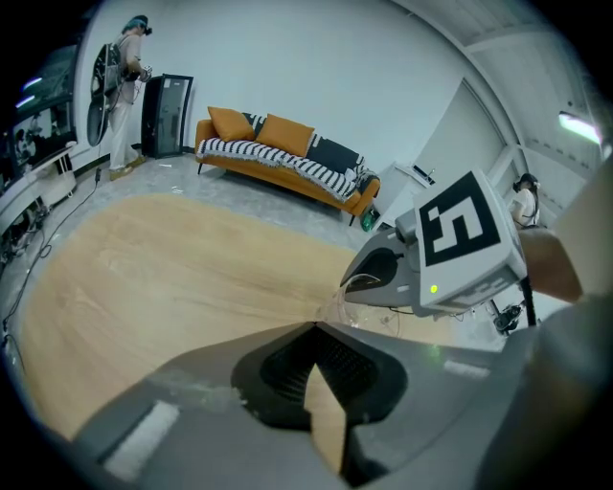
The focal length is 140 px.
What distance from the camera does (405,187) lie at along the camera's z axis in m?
1.212

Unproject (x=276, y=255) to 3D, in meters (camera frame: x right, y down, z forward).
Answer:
(-0.059, 0.012, 0.247)

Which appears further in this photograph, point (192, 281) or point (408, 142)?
point (408, 142)

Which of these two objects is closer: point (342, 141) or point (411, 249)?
point (411, 249)

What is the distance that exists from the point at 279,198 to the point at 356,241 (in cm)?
81.9

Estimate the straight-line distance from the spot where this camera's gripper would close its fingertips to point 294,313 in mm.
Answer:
92

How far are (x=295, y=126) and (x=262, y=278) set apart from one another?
1563mm

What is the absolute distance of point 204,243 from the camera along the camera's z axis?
0.674 ft

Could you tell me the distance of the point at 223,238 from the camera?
0.227 m

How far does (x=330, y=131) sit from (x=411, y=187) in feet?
3.334

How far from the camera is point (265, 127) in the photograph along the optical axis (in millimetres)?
1123

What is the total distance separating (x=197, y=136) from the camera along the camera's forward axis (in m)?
0.848

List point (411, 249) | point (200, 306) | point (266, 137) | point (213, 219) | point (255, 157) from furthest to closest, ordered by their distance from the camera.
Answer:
point (266, 137) → point (255, 157) → point (213, 219) → point (200, 306) → point (411, 249)

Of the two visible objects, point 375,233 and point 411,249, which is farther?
point 375,233

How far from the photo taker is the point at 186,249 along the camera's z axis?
0.185m

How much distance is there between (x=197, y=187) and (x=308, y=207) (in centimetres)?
102.1

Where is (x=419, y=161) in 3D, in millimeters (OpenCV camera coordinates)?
(1406, -1130, 1444)

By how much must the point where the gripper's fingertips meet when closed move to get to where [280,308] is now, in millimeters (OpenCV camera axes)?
(-49, 29, 76)

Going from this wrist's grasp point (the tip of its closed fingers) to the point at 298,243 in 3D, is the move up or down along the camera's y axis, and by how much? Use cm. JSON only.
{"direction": "up", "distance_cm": 6.3}

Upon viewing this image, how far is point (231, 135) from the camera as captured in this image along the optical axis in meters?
0.934

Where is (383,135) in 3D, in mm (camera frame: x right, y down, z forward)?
(807, -1247, 1253)

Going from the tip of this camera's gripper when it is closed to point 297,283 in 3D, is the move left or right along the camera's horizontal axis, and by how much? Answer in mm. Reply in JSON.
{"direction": "left", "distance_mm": 28}

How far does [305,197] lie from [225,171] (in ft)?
2.992

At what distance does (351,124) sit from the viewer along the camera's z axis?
1.228m

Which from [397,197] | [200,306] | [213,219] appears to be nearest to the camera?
[200,306]

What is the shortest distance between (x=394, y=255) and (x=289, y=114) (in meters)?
1.794

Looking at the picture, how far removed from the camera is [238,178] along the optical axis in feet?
4.253
